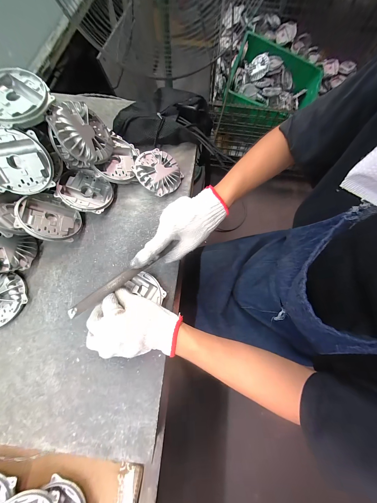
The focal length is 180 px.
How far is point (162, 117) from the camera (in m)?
0.458
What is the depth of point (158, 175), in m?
0.424
